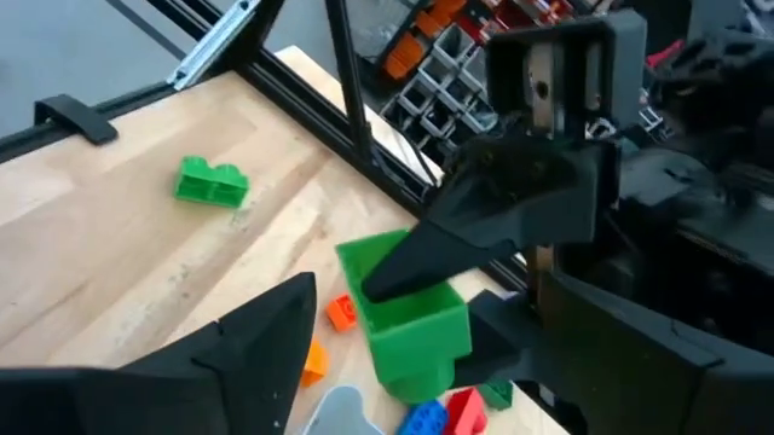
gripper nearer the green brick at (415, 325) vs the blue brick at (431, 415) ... The green brick.
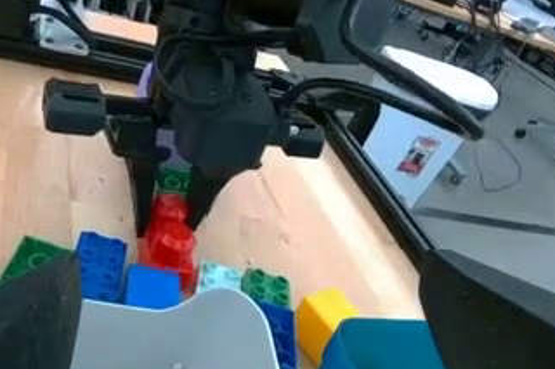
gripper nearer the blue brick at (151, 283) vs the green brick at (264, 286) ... The blue brick.
